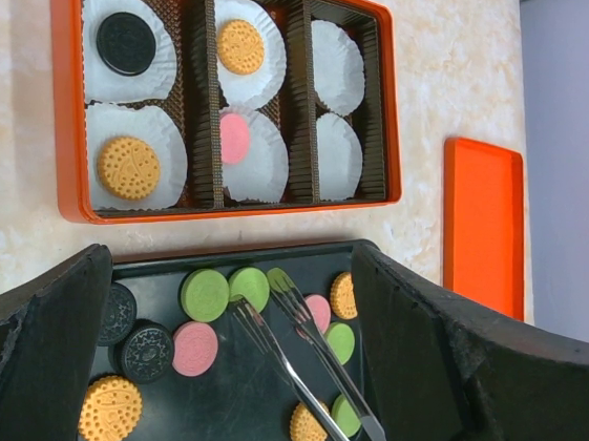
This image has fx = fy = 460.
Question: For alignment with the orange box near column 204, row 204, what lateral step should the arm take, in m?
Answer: 0.020 meters to the left.

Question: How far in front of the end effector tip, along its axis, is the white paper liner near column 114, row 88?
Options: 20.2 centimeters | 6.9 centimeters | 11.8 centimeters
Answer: 20.2 centimeters

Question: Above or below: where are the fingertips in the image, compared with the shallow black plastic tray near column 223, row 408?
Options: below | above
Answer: above

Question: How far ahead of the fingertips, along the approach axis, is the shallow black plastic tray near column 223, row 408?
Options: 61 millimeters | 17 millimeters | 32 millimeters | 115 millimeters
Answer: 32 millimeters

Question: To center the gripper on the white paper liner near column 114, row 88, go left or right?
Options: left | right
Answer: left

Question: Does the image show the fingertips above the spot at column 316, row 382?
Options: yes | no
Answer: yes

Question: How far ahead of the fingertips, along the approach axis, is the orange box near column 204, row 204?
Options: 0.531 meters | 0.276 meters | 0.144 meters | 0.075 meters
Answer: 0.144 meters

